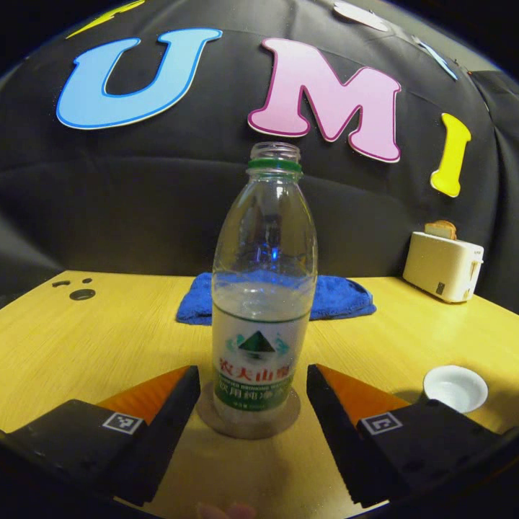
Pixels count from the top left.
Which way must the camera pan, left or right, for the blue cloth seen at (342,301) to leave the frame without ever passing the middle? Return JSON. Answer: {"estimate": "left"}
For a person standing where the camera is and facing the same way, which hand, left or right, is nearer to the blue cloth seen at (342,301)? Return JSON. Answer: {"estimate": "right"}
